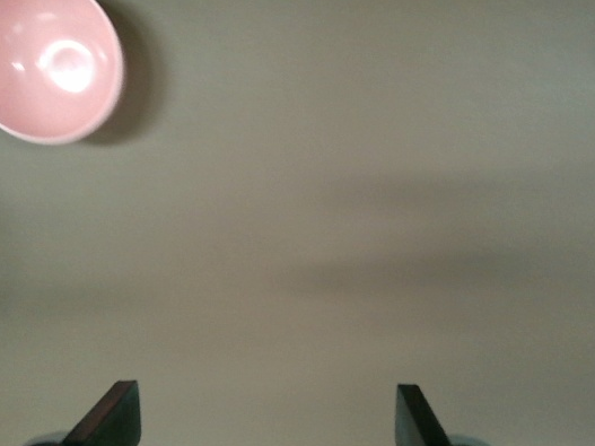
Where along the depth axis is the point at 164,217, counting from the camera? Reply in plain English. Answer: 45.4 cm.
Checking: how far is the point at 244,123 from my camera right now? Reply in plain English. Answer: Its depth is about 43.6 cm.
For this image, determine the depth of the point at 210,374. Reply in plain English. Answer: The camera is 49.2 cm from the point at 210,374.
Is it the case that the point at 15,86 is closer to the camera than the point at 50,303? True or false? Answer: True.
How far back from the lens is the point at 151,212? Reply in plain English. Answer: The point at 151,212 sits about 45.3 cm away.
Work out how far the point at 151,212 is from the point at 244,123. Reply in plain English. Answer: Around 13.3 cm.
